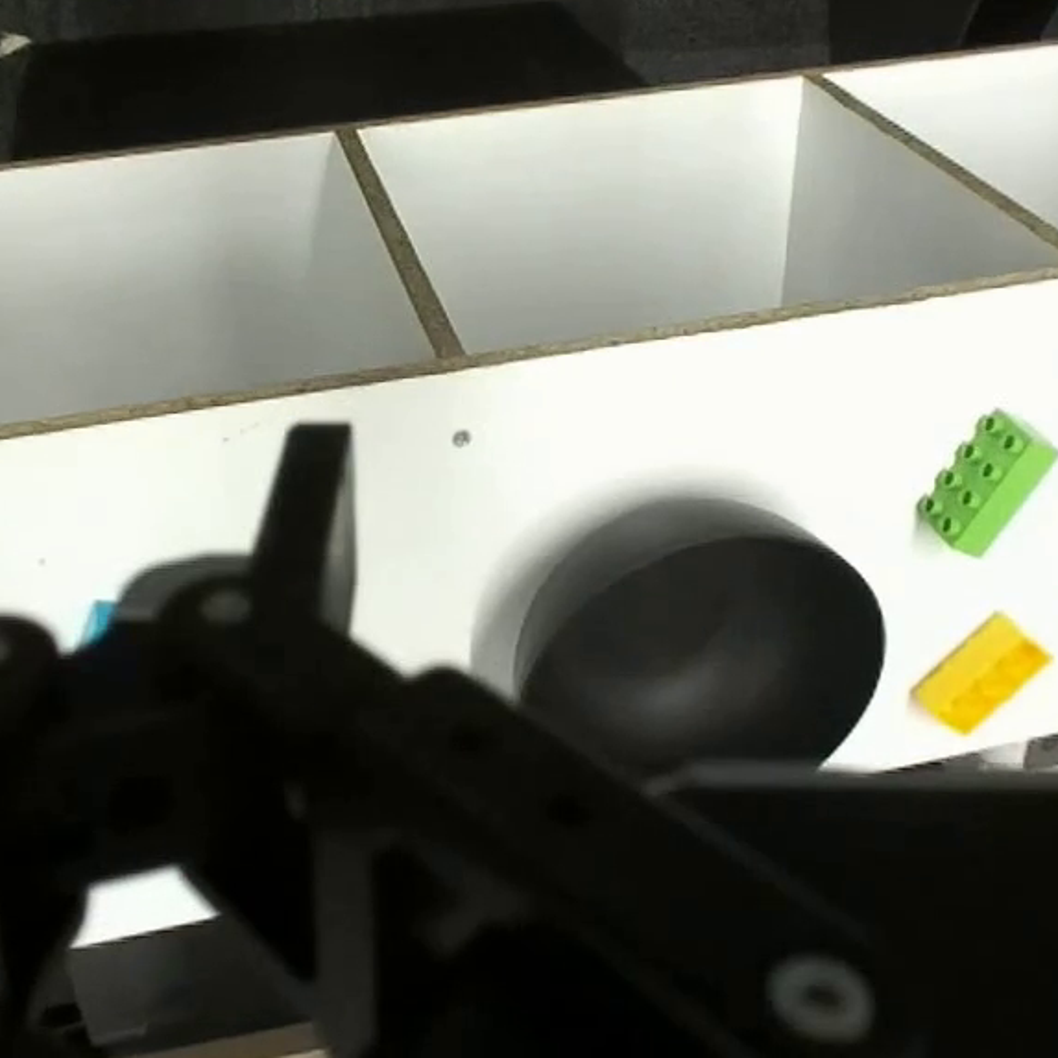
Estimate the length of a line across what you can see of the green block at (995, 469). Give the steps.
Actual span ≈ 6.9 cm
Edges: (944, 538), (1028, 426)
Span in the image = √((1028 − 944)² + (538 − 426)²) = 140 px
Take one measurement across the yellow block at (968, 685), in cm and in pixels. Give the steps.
Actual span ≈ 6.6 cm
Edges: (936, 716), (1024, 634)
Span in the image = √((1024 − 936)² + (716 − 634)²) = 120 px
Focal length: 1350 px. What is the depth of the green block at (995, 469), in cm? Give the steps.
Depth = focal length × actual span ÷ span in the image = 1350 × 6.9 ÷ 140 = 66.5 cm
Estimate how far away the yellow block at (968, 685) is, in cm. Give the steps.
Depth = focal length × actual span ÷ span in the image = 1350 × 6.6 ÷ 120 = 74.2 cm
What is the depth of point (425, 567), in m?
0.621
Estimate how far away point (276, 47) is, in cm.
128.4
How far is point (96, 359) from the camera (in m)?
0.863
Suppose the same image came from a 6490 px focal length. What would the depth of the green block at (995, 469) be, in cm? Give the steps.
Depth = focal length × actual span ÷ span in the image = 6490 × 6.9 ÷ 140 = 319.9 cm
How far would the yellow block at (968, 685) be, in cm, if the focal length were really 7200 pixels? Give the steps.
Depth = focal length × actual span ÷ span in the image = 7200 × 6.6 ÷ 120 = 396.0 cm
